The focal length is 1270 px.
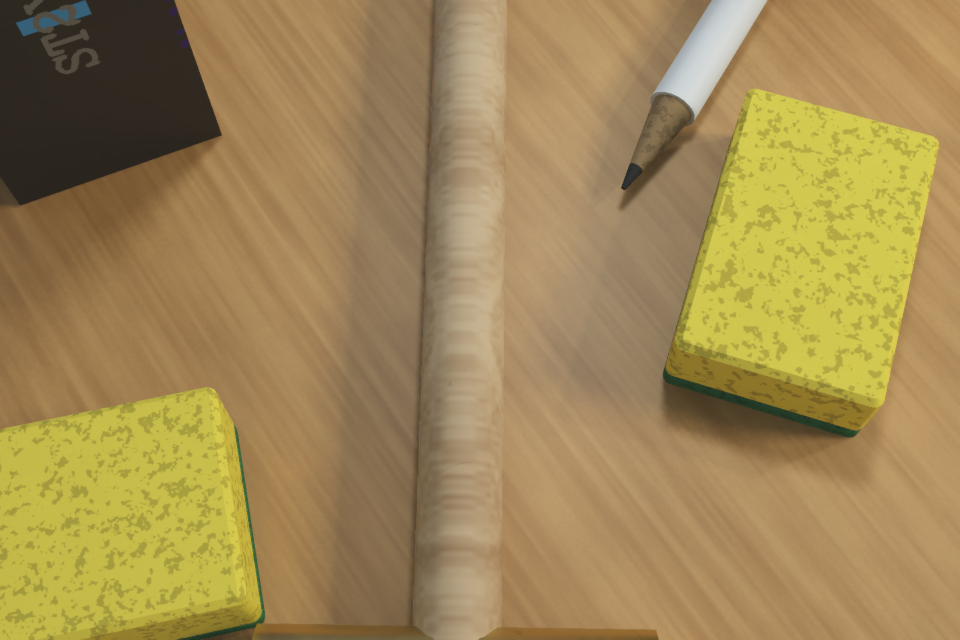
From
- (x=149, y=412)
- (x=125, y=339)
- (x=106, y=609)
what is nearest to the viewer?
(x=106, y=609)

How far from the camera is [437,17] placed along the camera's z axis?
0.43m

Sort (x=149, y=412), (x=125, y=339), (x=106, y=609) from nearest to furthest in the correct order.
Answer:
(x=106, y=609) < (x=149, y=412) < (x=125, y=339)

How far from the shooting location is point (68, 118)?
0.39m

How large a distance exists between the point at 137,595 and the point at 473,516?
0.09m

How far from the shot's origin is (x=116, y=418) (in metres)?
0.36

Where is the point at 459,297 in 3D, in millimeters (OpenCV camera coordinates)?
(-6, -7, 382)

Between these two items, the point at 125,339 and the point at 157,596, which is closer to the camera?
the point at 157,596

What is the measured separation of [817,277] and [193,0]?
0.24 metres

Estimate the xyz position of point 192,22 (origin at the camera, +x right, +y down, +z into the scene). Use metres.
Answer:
(-0.103, -0.106, 0.453)

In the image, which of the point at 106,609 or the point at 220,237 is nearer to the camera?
the point at 106,609

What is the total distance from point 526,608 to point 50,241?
0.644 ft

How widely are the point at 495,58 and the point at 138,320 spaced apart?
5.69 inches

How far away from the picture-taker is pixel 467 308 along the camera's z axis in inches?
14.98

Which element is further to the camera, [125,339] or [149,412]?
[125,339]

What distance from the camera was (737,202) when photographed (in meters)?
0.39

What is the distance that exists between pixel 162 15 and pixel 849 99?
23.2 cm

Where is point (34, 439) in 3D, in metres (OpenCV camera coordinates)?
(-0.124, 0.033, 0.354)

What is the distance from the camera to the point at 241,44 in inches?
17.70

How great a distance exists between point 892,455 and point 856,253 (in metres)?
0.06

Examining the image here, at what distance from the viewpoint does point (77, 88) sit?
1.257 ft

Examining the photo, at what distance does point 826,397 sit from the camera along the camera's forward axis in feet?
1.21

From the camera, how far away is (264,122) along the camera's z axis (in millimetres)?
437
